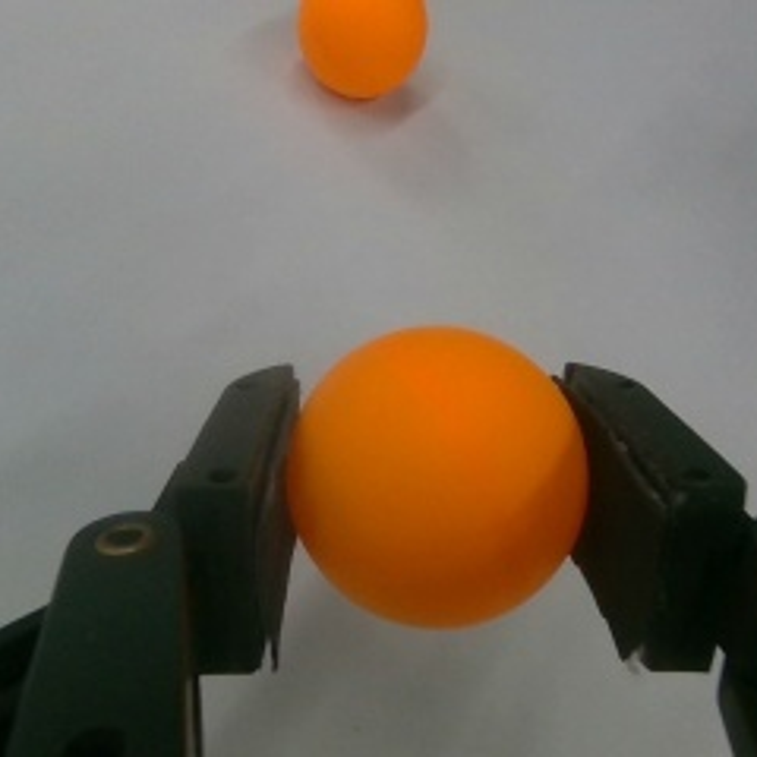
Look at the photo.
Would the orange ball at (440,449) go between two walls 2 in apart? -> yes
